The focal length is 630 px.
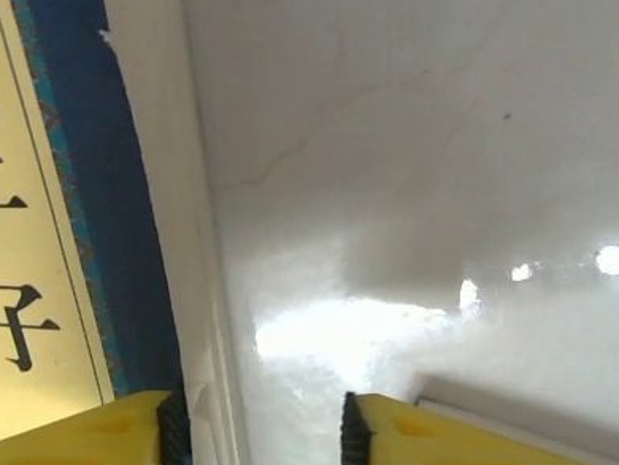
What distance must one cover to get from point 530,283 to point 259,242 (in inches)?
1.82

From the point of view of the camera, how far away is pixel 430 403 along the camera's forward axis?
11.9cm

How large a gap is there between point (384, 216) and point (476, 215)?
0.58 inches

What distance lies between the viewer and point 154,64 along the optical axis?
9.3cm

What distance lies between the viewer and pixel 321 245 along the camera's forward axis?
0.108m

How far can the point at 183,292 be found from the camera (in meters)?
0.108

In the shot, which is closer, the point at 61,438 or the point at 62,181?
the point at 61,438

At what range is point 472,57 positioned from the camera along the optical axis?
0.310 feet

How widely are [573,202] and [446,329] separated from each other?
30mm

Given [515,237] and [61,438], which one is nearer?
[61,438]

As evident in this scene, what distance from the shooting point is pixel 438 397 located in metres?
0.119

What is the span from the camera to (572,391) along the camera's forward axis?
11.6 centimetres

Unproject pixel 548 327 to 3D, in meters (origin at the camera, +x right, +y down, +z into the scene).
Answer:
(0.041, 0.016, 0.111)

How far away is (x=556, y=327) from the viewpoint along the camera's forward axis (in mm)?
111

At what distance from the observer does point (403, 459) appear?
7.2 centimetres

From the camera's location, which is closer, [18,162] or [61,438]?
[61,438]

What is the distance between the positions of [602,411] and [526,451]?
1.97 inches

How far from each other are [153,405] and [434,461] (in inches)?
1.44

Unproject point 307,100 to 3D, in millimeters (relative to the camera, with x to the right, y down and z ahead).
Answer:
(0, -21, 98)

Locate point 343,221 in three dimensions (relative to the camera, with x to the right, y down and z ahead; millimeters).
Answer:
(6, -2, 106)
